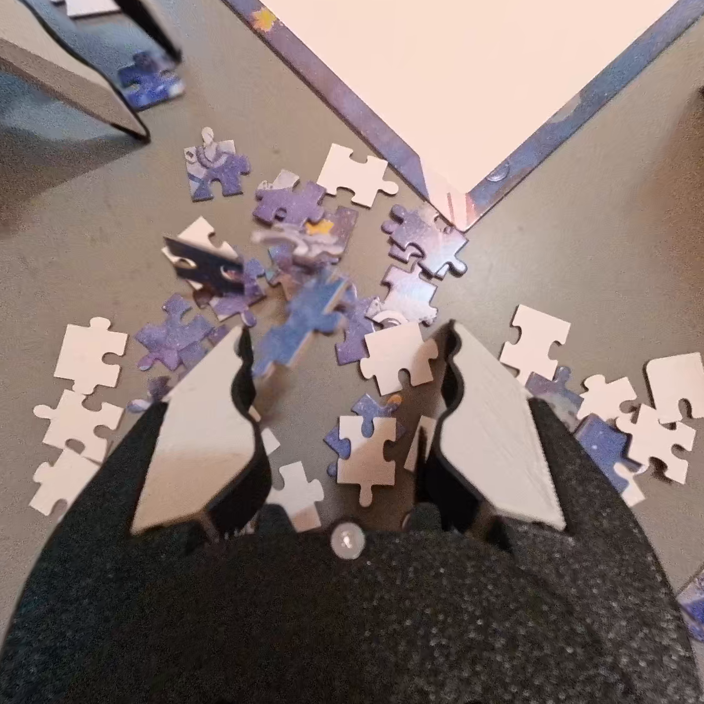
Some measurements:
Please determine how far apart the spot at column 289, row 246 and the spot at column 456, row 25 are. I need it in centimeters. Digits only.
15.7
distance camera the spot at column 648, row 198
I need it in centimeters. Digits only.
15.5
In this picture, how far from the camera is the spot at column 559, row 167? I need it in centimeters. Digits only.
15.7
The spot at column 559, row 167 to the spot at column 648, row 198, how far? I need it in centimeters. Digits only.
4.8
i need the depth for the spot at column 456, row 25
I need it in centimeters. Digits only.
16.5
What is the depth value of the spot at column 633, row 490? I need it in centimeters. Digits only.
14.1
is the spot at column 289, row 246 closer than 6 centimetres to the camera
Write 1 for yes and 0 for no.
0
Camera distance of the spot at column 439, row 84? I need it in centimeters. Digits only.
16.2
